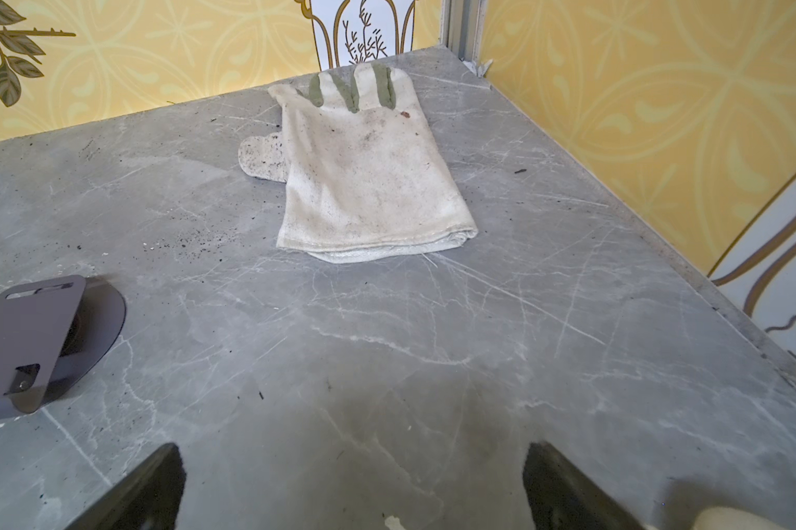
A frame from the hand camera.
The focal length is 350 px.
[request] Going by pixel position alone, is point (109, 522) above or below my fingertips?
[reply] below
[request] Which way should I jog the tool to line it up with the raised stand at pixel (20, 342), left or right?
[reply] left
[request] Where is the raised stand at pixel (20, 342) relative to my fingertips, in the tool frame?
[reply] left: 19.0 cm, down: 4.1 cm and forward: 9.8 cm
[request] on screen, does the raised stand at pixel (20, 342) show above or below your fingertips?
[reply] above
